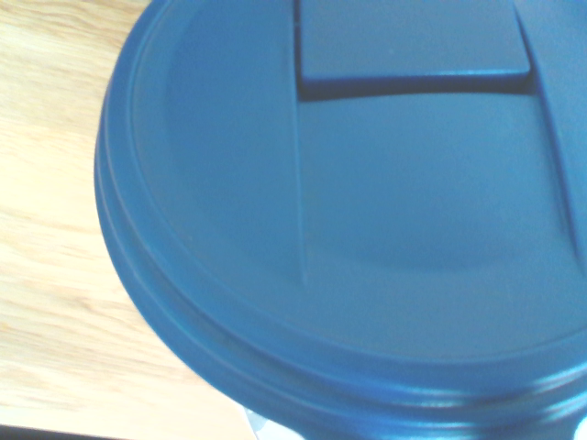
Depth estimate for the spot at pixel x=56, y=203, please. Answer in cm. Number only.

34.8

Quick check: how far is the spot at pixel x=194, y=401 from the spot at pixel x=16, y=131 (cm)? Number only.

21.5

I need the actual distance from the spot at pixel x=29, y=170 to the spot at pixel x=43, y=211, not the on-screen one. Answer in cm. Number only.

2.7

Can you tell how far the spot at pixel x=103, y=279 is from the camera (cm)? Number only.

36.4

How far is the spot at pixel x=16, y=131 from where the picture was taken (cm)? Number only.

33.4

